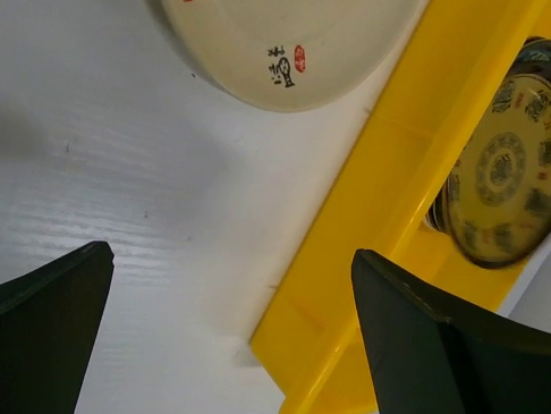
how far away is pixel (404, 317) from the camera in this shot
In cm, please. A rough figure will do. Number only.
10

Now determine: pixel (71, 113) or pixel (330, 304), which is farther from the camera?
pixel (330, 304)

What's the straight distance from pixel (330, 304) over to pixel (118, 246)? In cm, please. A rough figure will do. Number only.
12

